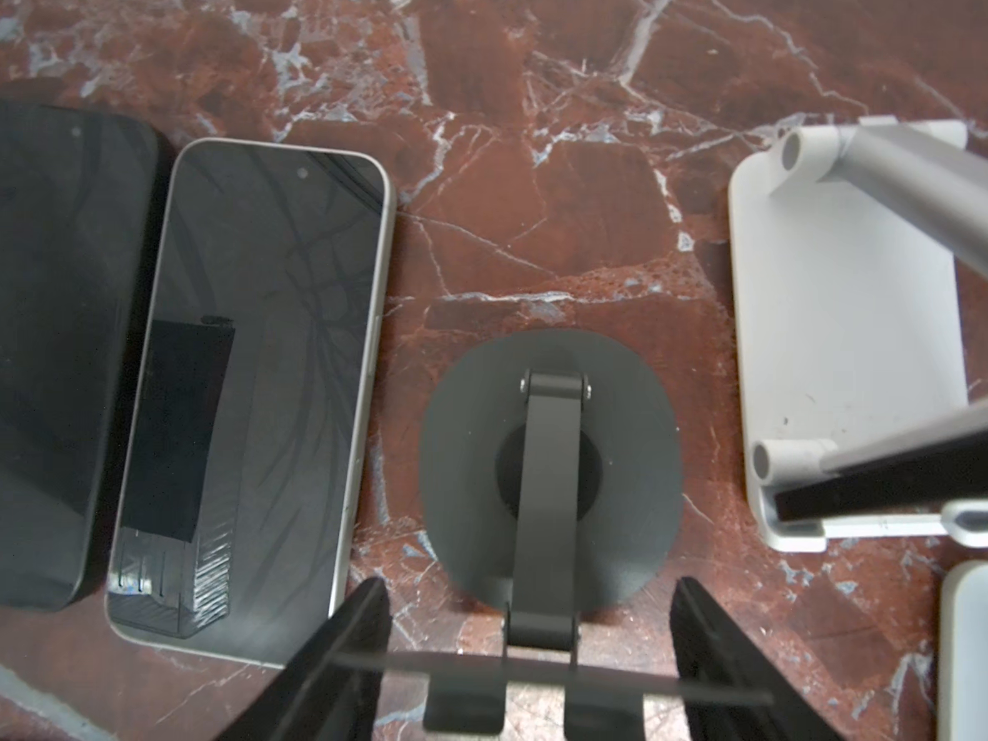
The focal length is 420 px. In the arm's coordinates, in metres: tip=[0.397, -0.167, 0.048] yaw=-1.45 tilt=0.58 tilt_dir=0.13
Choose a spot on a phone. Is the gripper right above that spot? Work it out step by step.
Phone: at (243, 466)
Spot straight below the gripper: (530, 601)
Gap right in the image ≈ -0.088 m
Gap up in the image ≈ 0.025 m
Image right, in the arm's axes = (cos(yaw), sin(yaw)) = (cos(-1.45), sin(-1.45)) = (0.121, -0.993)
Image up, in the arm's axes = (-sin(yaw), cos(yaw)) = (0.993, 0.121)
Move = gap right × image right + gap up × image up = -0.088 × (0.121, -0.993) + 0.025 × (0.993, 0.121) = (0.014, 0.090) m
Target = tip + move = (0.397, -0.167) + (0.014, 0.090) = (0.411, -0.077) m
Length of the move = √(0.014² + 0.090²) = 0.091 m
Lined up (within 0.02 m)? 0.091 ≥ 0.02, so no
